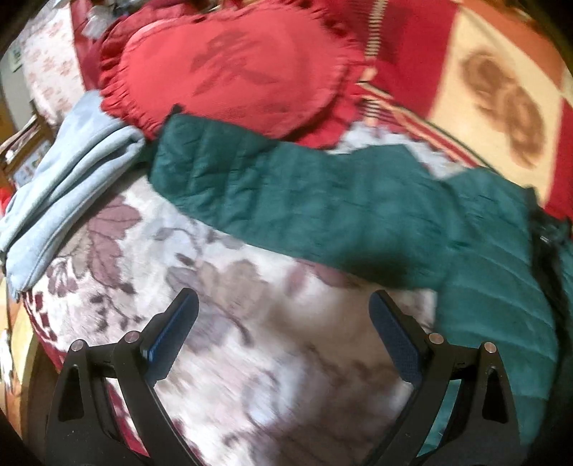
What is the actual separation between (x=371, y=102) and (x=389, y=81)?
5.0 cm

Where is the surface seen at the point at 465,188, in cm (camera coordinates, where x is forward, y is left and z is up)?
(22.3, -25.0, 6.4)

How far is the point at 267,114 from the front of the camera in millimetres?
261

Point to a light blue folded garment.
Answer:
[68,186]

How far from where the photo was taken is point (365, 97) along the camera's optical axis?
11.05 inches

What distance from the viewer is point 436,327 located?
14.9 centimetres

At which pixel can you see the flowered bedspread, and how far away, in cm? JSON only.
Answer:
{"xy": [269, 358], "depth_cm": 17.2}

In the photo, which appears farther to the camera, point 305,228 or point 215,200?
point 215,200

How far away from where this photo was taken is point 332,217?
233 millimetres

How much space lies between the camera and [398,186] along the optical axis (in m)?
0.210

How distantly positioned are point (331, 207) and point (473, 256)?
170 millimetres

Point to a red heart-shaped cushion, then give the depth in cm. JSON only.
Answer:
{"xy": [233, 72], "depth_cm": 23.1}

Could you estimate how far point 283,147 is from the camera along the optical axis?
0.283 meters

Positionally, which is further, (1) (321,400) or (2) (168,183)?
(2) (168,183)

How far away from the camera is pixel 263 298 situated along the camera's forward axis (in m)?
0.218

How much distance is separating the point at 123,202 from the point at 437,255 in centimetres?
38.0

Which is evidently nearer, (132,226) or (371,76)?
(132,226)

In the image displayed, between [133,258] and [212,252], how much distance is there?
10.5 cm

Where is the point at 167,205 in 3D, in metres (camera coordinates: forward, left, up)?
(0.265, 0.155, 0.039)

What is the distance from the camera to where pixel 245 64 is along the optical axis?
23.1 centimetres
